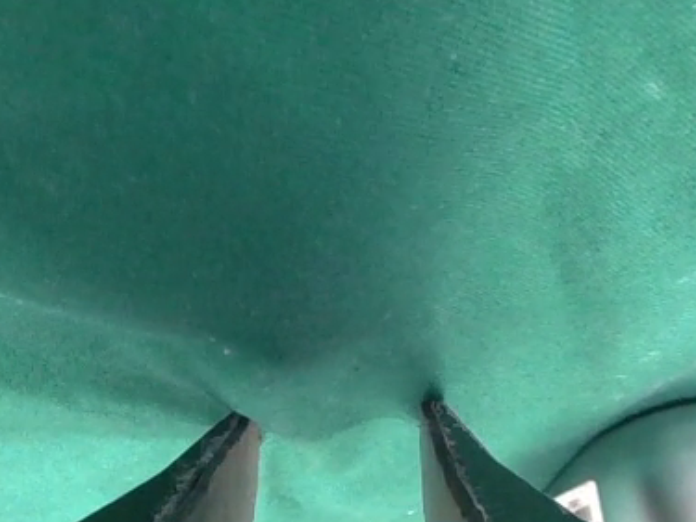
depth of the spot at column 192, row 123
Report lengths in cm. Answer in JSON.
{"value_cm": 8.2}
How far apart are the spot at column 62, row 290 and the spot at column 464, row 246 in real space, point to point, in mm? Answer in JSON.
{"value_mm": 58}
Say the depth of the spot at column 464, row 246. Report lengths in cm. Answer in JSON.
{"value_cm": 10.4}
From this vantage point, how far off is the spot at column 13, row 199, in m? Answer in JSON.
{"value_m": 0.089}
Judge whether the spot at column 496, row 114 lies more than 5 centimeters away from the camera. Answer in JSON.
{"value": true}
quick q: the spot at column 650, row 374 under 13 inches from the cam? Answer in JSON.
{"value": true}
